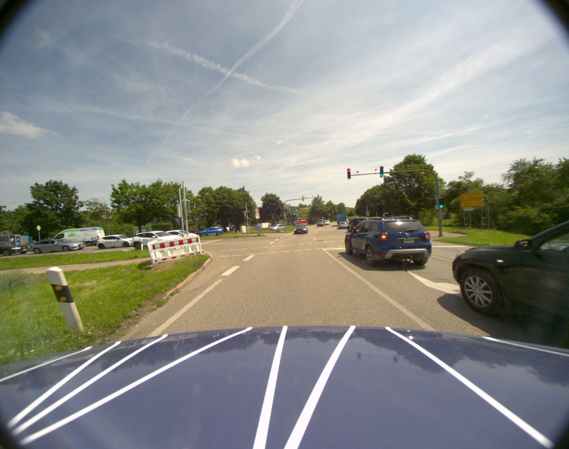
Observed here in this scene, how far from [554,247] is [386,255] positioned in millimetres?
3698

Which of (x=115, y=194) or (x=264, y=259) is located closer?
(x=264, y=259)

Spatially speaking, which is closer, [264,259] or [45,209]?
[264,259]

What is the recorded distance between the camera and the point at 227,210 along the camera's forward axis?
47379 mm

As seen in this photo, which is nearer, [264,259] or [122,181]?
[264,259]

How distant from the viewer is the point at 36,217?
33.2 m

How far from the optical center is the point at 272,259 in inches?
376

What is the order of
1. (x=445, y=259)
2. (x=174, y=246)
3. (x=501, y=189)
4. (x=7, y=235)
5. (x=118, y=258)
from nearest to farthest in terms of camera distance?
(x=445, y=259)
(x=174, y=246)
(x=118, y=258)
(x=501, y=189)
(x=7, y=235)

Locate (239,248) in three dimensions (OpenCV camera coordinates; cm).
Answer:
(-353, 166, 1539)

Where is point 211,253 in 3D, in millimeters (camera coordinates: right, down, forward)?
(-4779, 1743, 12903)

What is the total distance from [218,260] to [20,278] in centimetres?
845

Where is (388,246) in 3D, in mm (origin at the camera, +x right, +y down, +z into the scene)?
(3104, 599, 6003)

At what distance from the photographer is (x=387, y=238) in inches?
240

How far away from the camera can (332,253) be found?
10.5m

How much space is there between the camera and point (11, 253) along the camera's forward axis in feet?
71.8

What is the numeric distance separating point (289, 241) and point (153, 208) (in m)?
34.9

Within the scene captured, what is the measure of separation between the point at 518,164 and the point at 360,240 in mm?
24516

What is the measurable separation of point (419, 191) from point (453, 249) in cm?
3264

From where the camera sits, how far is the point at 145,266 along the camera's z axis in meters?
9.45

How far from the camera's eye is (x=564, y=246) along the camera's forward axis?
2.20 metres

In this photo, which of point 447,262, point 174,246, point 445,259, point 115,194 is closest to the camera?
point 447,262

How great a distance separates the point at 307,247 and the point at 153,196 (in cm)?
3751

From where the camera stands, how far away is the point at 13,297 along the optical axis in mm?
7053
